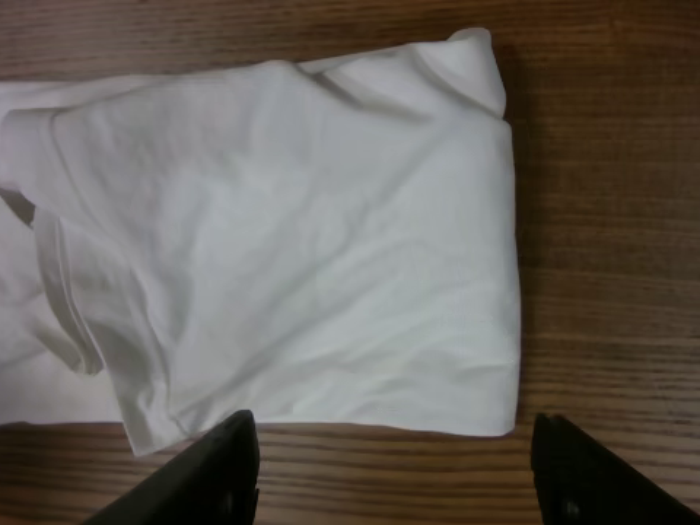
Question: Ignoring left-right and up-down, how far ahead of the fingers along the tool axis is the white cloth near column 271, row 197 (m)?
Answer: 0.131 meters in the pointing direction.

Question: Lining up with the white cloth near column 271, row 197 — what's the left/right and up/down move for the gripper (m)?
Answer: Correction is 0.060 meters to the left and 0.009 meters up.

